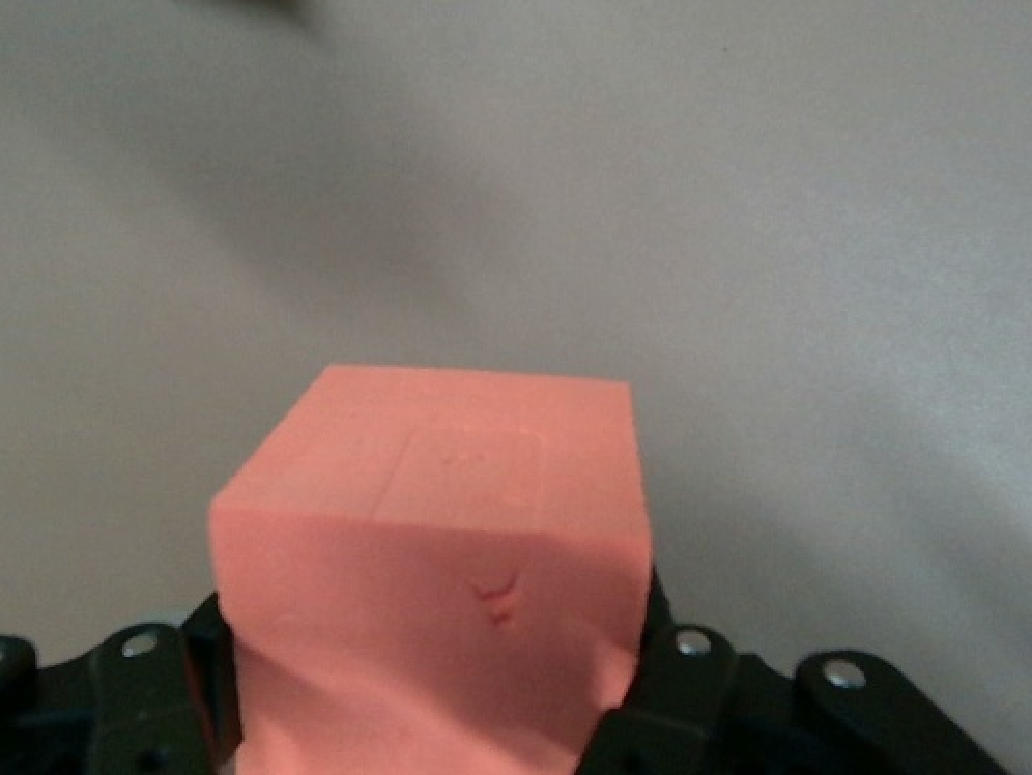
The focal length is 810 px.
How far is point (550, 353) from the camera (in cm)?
32.5
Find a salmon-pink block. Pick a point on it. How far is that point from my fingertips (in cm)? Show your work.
Where the fingertips would meet: at (455, 589), depth ≈ 16.4 cm
Salmon-pink block: at (432, 541), depth ≈ 10.9 cm
Ahead = object depth - fingertip depth = 10.9 - 16.4 = -5.5 cm
Right of the fingertips ≈ 0.0 cm
Down from the fingertips ≈ -2.8 cm
Total distance = √(ahead² + right² + down²) = √((-5.5)² + 0.0² + (-2.8)²) = 6.2 cm
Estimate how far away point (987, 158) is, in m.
0.288
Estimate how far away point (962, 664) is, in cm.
32.7
